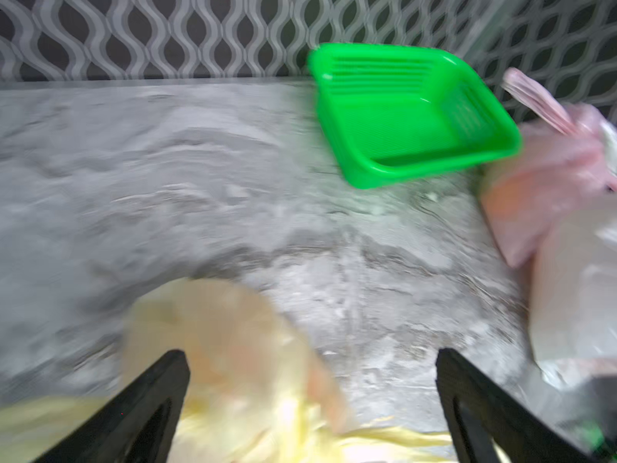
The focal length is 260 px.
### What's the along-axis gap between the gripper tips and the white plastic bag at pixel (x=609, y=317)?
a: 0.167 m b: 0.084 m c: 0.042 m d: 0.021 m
a

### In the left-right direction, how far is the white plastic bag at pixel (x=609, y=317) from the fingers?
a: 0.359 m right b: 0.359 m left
a

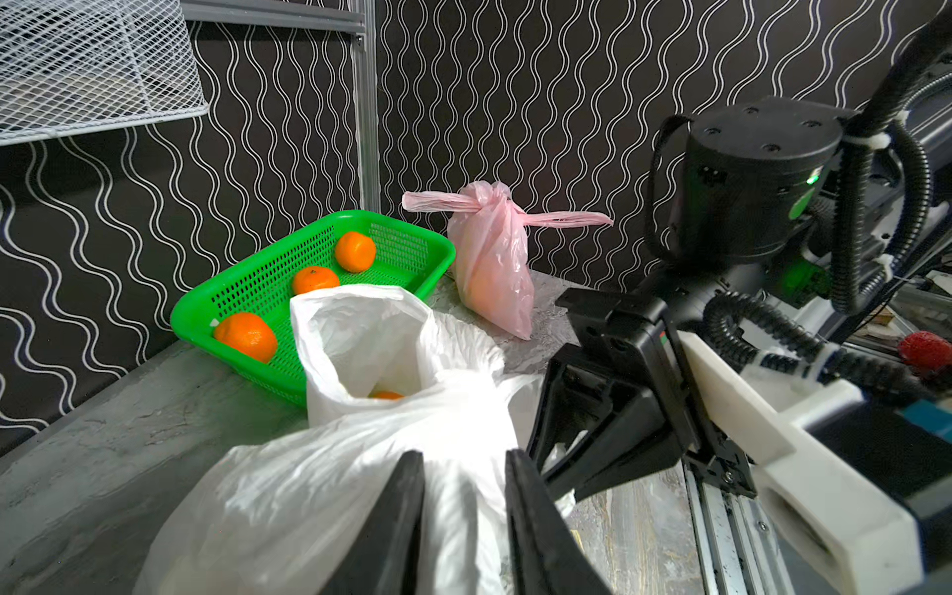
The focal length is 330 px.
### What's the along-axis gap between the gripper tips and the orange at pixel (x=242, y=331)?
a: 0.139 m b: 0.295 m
b

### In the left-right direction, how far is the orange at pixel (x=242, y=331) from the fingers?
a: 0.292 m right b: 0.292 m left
b

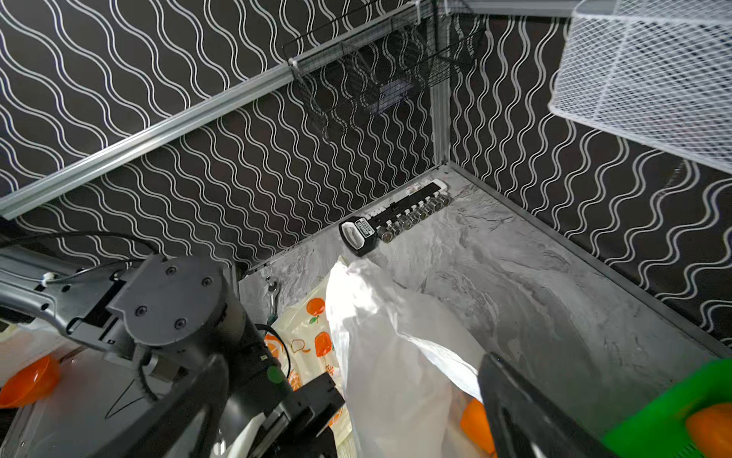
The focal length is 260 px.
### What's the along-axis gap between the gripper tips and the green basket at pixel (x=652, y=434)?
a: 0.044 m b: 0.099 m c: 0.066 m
b

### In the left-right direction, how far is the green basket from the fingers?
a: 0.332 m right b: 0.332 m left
a

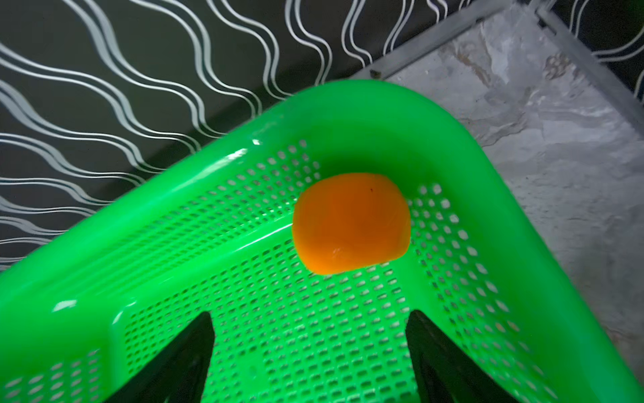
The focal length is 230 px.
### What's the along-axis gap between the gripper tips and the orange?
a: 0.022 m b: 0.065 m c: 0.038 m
c

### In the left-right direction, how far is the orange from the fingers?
0.020 m right

